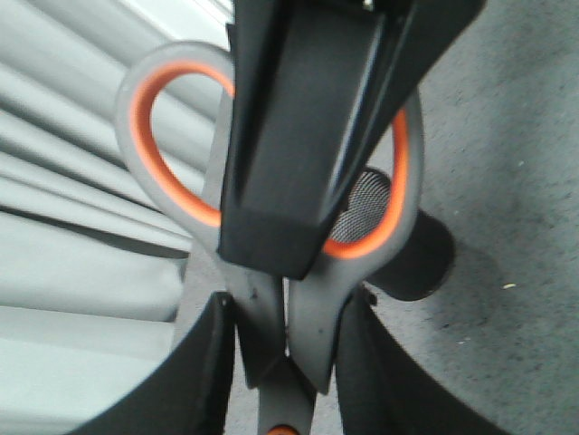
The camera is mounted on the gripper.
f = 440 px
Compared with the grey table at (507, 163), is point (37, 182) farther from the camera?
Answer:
Yep
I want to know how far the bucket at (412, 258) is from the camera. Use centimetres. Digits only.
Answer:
37.8
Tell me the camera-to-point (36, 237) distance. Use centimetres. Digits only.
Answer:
56.1
